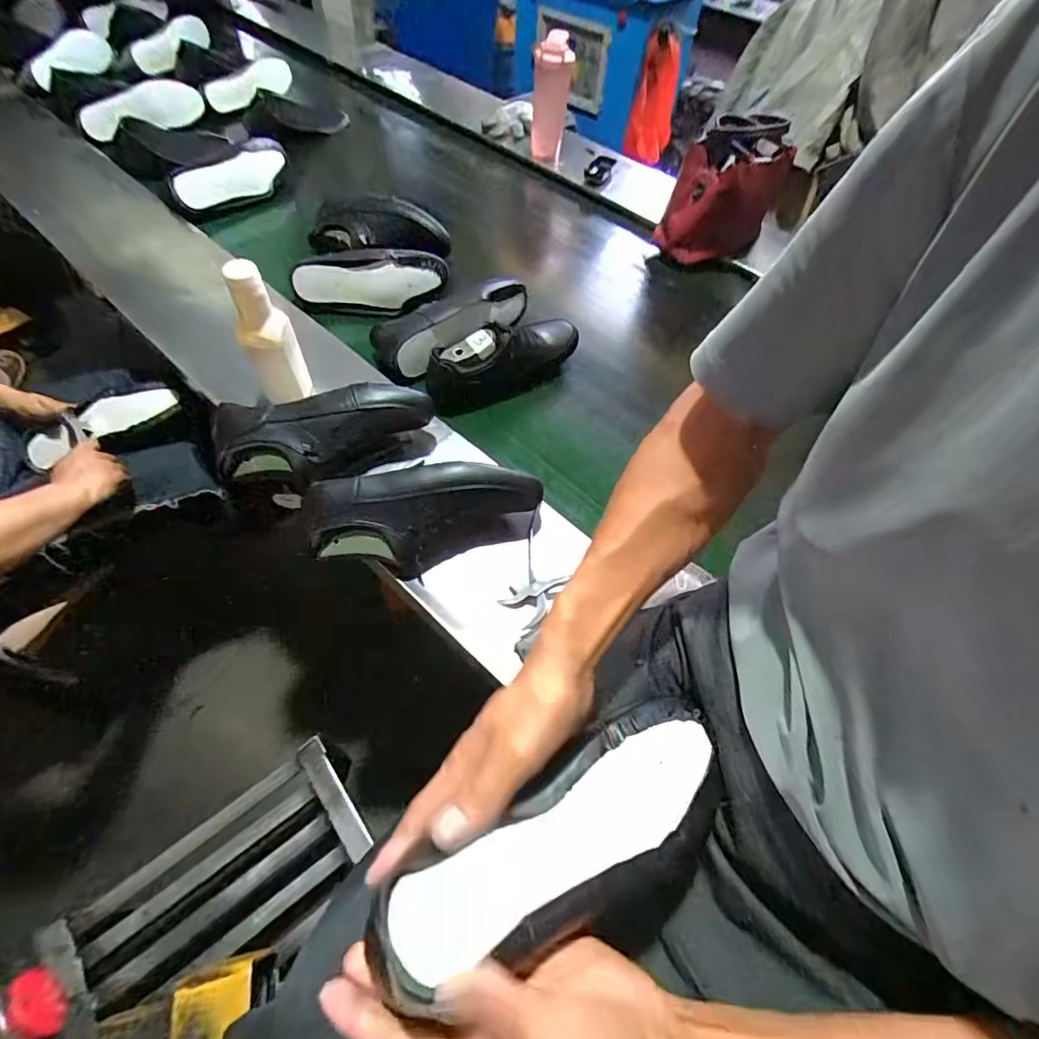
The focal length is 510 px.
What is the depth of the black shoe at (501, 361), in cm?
83.6
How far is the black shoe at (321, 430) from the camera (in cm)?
66.9
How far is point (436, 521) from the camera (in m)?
0.577
